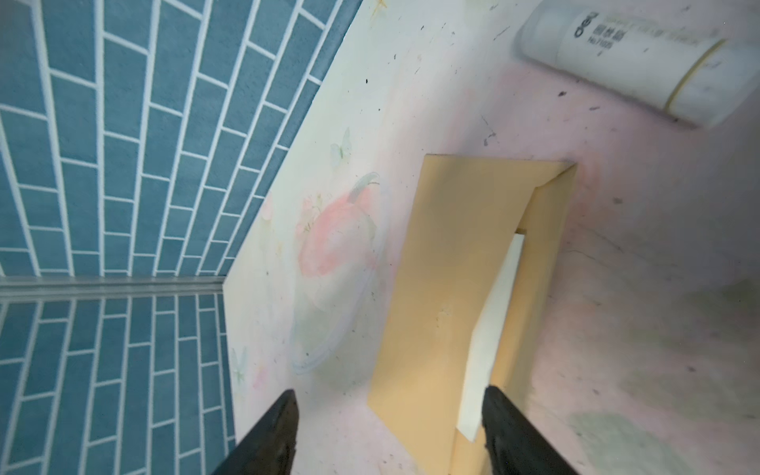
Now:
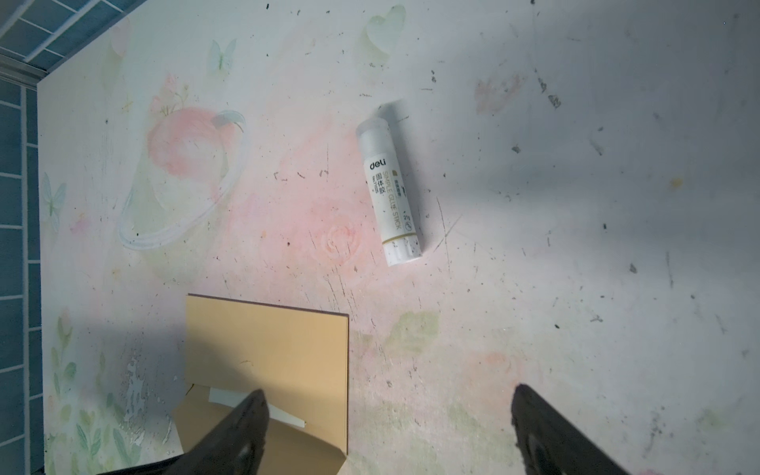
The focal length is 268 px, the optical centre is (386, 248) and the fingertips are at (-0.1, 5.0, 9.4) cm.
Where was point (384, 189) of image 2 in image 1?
[623, 31]
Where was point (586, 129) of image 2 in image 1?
out of view
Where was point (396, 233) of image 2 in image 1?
[700, 51]
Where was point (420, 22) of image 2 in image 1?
out of view
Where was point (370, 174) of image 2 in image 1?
[582, 41]
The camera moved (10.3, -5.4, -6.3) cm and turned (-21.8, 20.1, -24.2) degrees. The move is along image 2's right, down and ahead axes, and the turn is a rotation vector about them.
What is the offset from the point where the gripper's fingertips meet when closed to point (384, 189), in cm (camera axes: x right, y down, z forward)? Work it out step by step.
Match in image 1: (623, 31)
Lens distortion: small
Without the rotation = (623, 31) rotated by (21.8, -20.1, 24.2) degrees = (621, 29)
Shift in x = 621 - 384 = 237 px
Pixels from centre = 621 - 386 = 235 px
Depth = (focal length * move right - pixels from centre * move ahead) / shift = (268 * 10.3 - 235 * (-6.3)) / 237 = (2760.4 - (-1480.5)) / 237 = 4240.9 / 237 = 17.9 cm
Right of the camera ~ -0.1 cm
Down from the camera ~ -3.7 cm
From the fingertips = (right, down, depth) - fingertips = (-0.1, -3.7, 17.9) - (-0.1, 5.0, 9.4) = (0.0, -8.7, 8.5) cm
If I closed now, would that point be between the fingertips? no
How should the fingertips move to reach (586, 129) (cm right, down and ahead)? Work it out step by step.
Match in image 1: out of view, so can't triangulate
Depth by eye ~ 15.7 cm
Right of the camera ~ 11.7 cm
Down from the camera ~ -6.6 cm
From the fingertips = (right, down, depth) - fingertips = (11.7, -6.6, 15.7) - (-0.1, 5.0, 9.4) = (11.8, -11.6, 6.3) cm
If I closed now, would that point be between the fingertips? no
